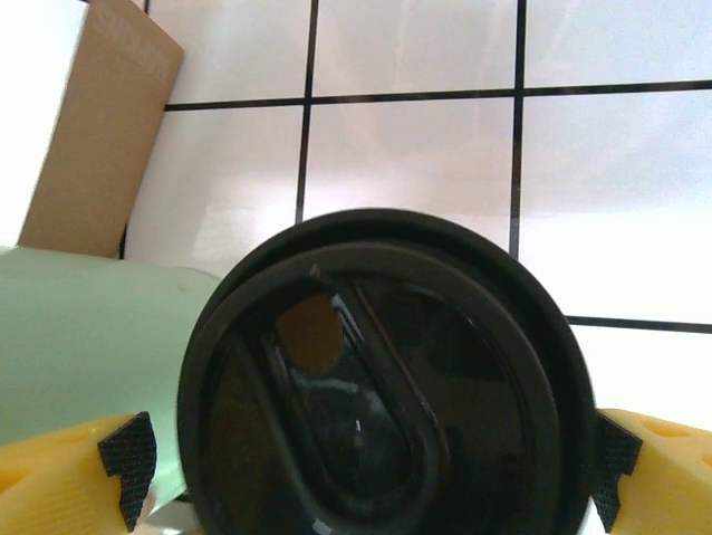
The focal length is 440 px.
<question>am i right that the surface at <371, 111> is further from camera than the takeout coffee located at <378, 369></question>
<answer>Yes.</answer>
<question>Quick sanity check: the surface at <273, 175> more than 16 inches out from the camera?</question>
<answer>No.</answer>
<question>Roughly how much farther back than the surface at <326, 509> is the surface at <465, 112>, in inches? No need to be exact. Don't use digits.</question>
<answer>Five inches.</answer>
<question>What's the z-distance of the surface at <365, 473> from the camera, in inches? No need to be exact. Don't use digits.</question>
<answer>Three inches.</answer>
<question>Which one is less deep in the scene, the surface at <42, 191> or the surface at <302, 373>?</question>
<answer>The surface at <302, 373>.</answer>
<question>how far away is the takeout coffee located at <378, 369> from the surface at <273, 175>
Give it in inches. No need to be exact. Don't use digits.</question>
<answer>Six inches.</answer>
